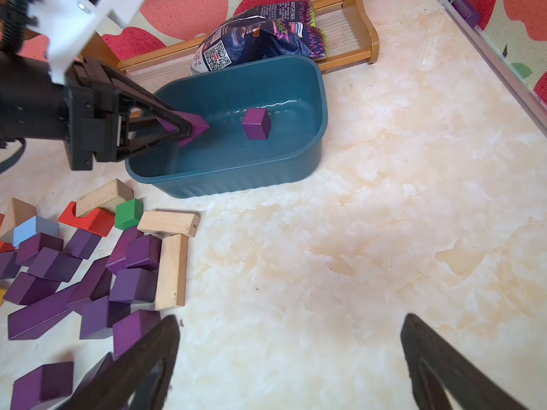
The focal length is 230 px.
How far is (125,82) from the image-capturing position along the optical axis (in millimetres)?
210

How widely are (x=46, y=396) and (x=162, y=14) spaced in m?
0.599

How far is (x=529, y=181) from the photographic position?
0.222 m

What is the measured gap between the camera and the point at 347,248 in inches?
9.46

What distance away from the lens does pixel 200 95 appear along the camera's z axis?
1.144 ft

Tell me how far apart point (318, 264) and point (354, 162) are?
0.129m

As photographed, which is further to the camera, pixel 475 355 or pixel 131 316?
pixel 131 316

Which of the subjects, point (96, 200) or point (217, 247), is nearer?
point (217, 247)

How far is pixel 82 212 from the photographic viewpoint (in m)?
0.317

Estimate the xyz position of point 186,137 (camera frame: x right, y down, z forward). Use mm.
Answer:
(-101, -75, 275)

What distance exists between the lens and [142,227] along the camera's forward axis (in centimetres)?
30.0

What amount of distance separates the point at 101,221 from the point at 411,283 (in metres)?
0.374

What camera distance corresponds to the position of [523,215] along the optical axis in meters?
0.211

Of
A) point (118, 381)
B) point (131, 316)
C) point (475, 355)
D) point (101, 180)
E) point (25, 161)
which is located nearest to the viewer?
point (118, 381)

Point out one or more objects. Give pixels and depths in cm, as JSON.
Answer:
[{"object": "bin", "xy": [242, 173], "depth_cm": 25.8}]

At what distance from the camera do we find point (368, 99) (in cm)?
32.0

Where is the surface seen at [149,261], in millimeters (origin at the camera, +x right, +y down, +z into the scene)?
(-135, 57, 265)

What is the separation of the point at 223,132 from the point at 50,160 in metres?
0.331
